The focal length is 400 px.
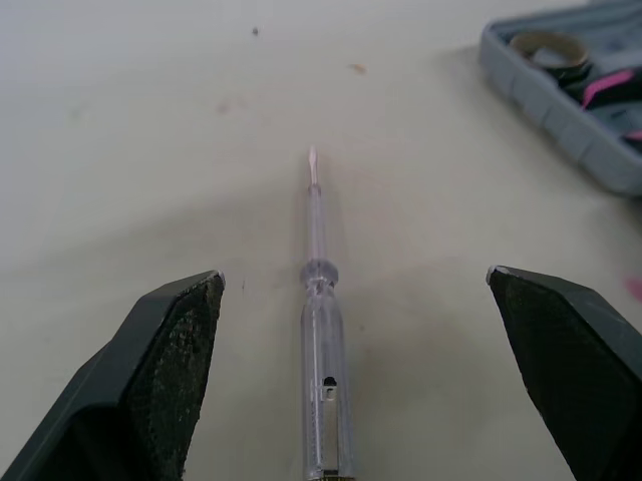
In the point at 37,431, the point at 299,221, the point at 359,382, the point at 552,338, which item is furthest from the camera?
the point at 299,221

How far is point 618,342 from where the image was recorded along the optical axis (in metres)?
0.062

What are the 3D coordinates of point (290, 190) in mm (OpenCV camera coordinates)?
(-14, -22, 169)

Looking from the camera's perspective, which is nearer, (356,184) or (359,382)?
(359,382)

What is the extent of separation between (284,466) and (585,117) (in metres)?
0.181

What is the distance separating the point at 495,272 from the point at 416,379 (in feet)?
0.132

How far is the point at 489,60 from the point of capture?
0.210m

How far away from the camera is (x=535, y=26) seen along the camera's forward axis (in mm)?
223

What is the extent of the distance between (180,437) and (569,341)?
72 millimetres

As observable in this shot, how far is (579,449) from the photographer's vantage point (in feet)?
0.225

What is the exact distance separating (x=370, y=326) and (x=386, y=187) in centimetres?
6.6

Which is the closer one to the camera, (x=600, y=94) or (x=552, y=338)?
(x=552, y=338)

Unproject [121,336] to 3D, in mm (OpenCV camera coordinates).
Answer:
(-33, 16, 65)

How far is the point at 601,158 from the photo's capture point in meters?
0.165

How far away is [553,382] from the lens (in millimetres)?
76

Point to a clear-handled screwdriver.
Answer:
(322, 331)

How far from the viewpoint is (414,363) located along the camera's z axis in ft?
0.394

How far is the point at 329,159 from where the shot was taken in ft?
0.593
